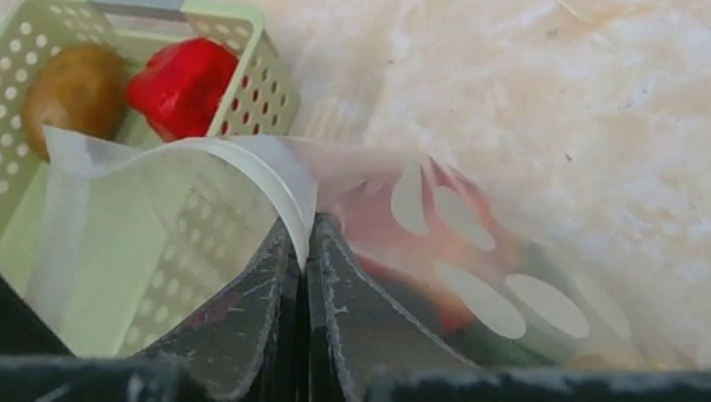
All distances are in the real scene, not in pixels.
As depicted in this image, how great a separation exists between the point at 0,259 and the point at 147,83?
0.18m

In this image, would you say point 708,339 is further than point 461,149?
No

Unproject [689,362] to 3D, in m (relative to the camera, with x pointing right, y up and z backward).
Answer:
(0.153, -0.073, -0.335)

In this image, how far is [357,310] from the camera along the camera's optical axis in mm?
94

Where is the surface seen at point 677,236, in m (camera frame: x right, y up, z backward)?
(0.160, -0.017, -0.356)

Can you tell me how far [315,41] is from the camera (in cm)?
47.5

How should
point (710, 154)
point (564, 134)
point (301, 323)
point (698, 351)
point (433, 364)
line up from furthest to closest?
point (564, 134), point (710, 154), point (698, 351), point (301, 323), point (433, 364)

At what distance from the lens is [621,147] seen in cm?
38.1

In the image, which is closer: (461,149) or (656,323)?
(656,323)

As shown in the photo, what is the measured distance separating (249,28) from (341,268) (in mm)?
313

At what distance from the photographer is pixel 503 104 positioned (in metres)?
0.41

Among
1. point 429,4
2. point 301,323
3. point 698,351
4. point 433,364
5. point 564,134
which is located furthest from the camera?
point 429,4

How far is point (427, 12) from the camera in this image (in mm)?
455

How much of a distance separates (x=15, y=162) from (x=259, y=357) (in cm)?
47.1

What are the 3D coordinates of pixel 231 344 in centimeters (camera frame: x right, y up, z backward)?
(-1.4, -1.6, -8.2)

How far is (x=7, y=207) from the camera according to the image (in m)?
0.49

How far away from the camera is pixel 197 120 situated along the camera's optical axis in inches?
16.00

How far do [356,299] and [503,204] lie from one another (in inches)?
11.93

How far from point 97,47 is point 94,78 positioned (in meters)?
0.03

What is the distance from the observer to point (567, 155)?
389 mm

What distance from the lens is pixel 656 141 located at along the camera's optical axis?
37.7 centimetres

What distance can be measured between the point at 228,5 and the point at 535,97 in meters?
0.19

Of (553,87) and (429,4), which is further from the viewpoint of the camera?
(429,4)
